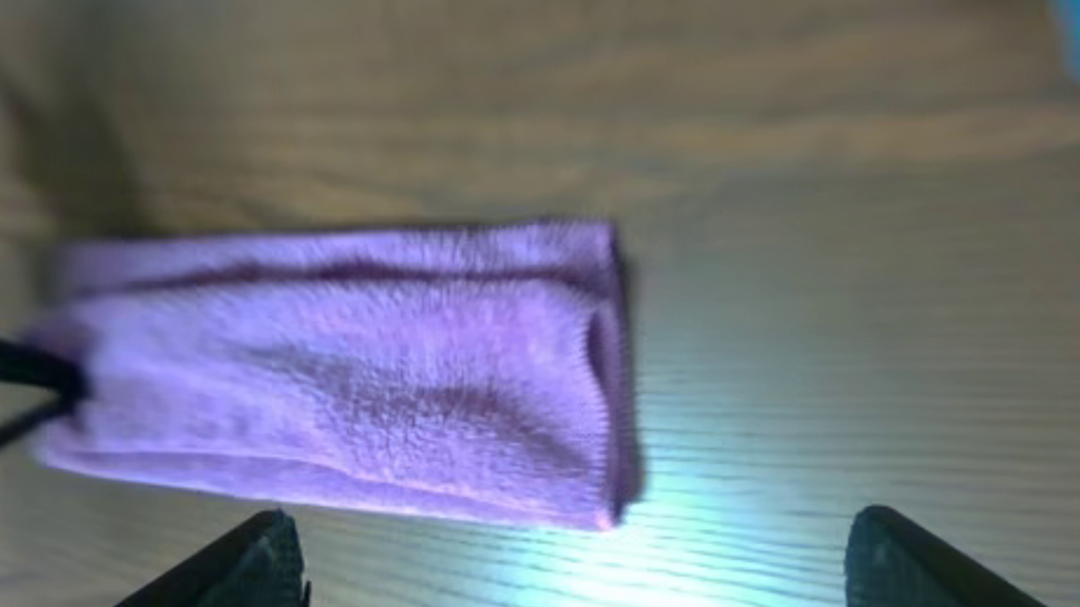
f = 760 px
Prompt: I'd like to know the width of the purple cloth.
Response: 4.7 in.

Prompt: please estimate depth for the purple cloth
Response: 12.6 in.

